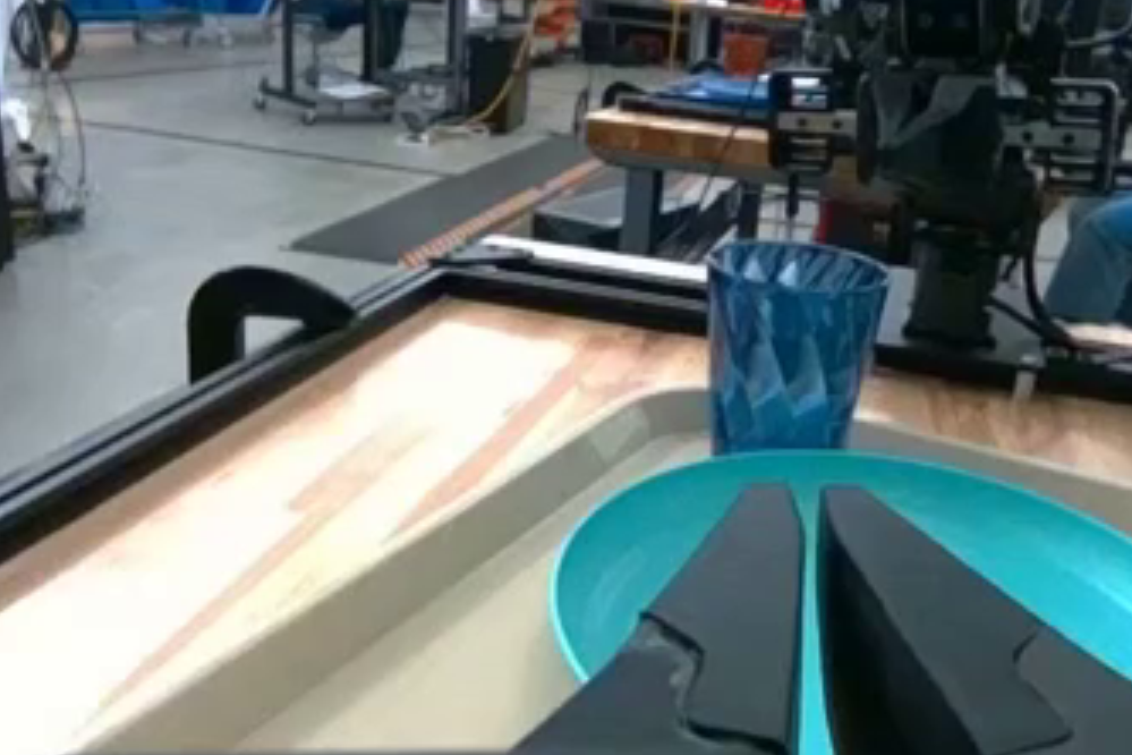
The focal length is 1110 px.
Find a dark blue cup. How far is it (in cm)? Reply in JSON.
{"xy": [797, 290], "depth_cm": 50.4}
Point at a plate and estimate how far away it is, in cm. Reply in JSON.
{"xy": [1113, 596], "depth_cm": 44.9}
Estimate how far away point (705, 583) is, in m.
0.080
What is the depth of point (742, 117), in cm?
174.5
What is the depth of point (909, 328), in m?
0.745
